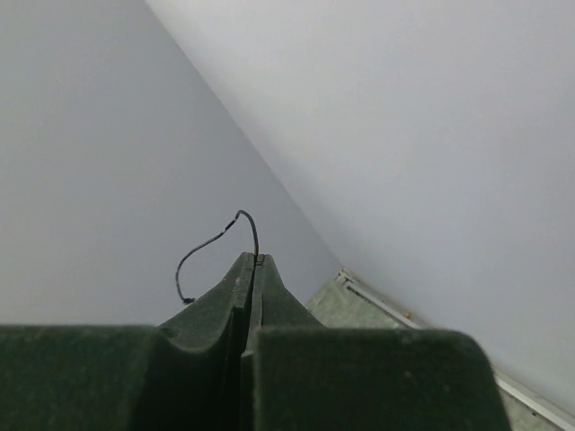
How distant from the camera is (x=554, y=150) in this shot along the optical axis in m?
0.253

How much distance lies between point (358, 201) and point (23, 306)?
578mm

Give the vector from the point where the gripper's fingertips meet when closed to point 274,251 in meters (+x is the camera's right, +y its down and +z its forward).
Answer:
(-0.017, 0.060, 0.697)

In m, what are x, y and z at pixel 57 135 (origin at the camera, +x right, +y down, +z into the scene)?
(-0.360, -0.126, 0.592)

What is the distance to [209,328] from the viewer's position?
0.253ft

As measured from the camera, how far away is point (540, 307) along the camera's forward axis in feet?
1.334

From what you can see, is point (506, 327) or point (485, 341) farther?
point (485, 341)

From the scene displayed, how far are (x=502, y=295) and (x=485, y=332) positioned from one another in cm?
14.7

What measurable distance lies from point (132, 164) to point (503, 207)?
0.559m

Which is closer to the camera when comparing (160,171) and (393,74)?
(393,74)

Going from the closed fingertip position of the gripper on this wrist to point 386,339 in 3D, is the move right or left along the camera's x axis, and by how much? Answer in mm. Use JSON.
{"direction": "right", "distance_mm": 21}

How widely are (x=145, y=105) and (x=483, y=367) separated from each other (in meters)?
0.689

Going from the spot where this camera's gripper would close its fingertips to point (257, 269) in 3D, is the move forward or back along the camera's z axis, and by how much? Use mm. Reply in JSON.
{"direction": "back", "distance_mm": 26}

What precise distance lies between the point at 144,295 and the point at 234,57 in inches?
18.49

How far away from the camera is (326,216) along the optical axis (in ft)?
2.429

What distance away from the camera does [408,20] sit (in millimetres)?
261

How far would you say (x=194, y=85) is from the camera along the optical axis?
0.670m

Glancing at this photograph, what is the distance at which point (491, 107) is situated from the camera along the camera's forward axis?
0.264 metres

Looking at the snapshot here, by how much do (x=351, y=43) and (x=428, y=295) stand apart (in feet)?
1.482

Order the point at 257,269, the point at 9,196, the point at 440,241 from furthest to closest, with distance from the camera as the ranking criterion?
the point at 9,196 > the point at 440,241 > the point at 257,269

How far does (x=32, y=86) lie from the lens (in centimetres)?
55.8

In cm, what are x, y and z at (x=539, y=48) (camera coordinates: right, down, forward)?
(13.4, -8.9, 21.1)

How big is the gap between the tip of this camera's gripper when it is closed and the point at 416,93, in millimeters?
225

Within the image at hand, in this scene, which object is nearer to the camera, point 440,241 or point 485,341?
point 440,241

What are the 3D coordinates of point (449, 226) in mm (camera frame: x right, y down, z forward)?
(173, 12, 424)

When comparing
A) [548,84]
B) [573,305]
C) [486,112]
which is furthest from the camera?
[573,305]

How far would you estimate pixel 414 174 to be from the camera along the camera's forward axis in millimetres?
397
